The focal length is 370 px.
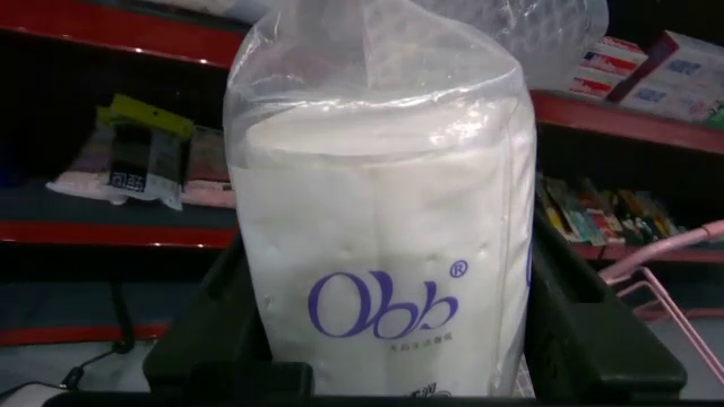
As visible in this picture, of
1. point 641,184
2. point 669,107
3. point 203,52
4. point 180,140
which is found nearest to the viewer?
point 203,52

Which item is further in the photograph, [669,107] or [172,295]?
[172,295]

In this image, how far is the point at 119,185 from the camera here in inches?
26.33

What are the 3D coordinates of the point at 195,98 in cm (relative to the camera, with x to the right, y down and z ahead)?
(-36.6, -22.8, 80.0)

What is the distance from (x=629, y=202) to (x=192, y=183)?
3.981 ft

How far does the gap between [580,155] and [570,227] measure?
0.245 m

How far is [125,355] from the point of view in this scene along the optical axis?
0.955 meters

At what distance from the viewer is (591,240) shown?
3.098 feet

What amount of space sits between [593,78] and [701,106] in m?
0.228

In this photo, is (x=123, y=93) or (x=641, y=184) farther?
(x=641, y=184)

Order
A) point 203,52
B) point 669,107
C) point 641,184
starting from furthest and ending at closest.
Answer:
1. point 641,184
2. point 669,107
3. point 203,52

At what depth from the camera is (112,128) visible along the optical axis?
74.4 cm

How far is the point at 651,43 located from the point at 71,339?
135.5 cm

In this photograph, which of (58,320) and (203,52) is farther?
(58,320)

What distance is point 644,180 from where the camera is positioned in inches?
44.93

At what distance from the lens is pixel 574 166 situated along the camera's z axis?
1.086 m

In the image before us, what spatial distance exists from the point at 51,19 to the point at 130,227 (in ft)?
1.433

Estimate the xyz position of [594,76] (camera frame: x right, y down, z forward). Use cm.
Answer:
(33.3, -18.1, 51.9)

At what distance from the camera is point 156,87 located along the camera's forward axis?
0.771m

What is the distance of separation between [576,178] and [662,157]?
23.8 centimetres

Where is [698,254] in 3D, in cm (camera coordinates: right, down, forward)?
(98.7, 15.4, 106.0)

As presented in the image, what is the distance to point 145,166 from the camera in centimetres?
70.7

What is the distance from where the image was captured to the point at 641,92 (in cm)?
54.7
